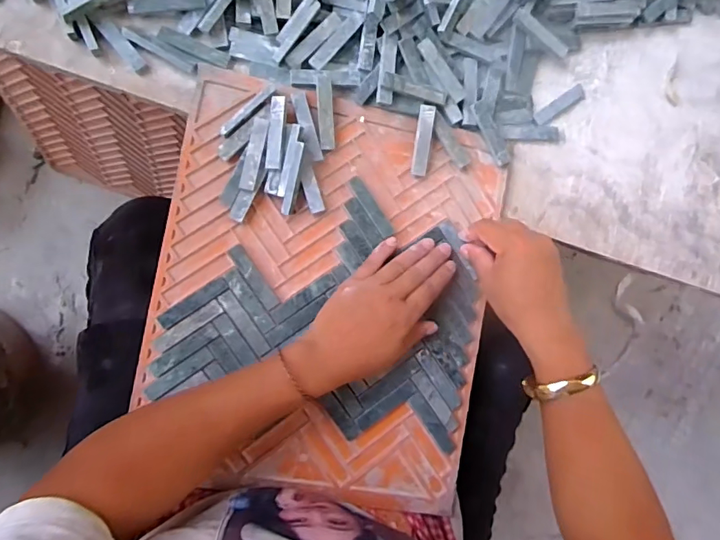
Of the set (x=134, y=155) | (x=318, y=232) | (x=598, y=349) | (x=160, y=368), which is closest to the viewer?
(x=160, y=368)

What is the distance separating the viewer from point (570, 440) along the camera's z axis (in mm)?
388

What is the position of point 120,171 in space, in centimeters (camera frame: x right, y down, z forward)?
(-35.9, -14.7, 73.9)

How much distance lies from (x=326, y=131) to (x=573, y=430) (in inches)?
12.68

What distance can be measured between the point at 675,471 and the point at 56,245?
118.4cm

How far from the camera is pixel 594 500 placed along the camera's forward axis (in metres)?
0.383

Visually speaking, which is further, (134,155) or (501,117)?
(134,155)

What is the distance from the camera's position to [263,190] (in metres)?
0.433

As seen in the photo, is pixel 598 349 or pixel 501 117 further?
pixel 598 349

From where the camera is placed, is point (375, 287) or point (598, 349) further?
point (598, 349)

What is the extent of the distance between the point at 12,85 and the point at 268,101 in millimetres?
356

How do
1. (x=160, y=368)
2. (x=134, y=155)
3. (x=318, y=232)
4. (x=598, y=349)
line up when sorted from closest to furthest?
(x=160, y=368), (x=318, y=232), (x=134, y=155), (x=598, y=349)

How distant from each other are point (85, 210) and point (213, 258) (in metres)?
0.462

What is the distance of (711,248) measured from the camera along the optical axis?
0.504 m

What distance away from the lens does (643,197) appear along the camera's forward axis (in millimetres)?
495

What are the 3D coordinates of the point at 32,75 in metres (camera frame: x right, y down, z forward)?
(-0.364, -0.216, 0.547)

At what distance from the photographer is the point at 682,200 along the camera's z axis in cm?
50.1

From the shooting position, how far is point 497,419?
505mm

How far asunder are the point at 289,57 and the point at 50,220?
532 mm

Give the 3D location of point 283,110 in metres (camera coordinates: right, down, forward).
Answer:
(-0.066, -0.137, 0.424)

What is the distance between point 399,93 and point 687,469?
971mm

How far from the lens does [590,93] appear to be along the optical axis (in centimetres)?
49.2

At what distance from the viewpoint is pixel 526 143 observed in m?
0.482
